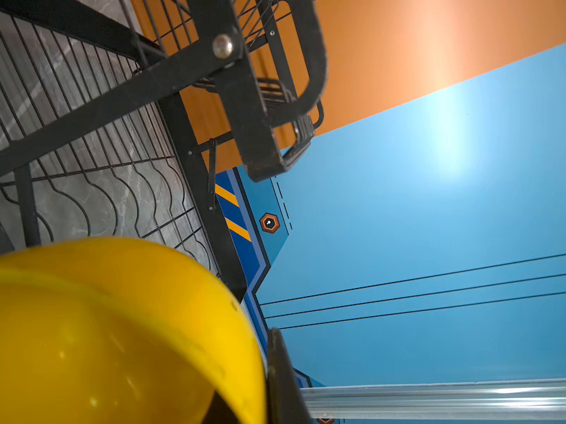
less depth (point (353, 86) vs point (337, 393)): point (353, 86)
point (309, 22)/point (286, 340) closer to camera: point (309, 22)
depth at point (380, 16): 39 cm
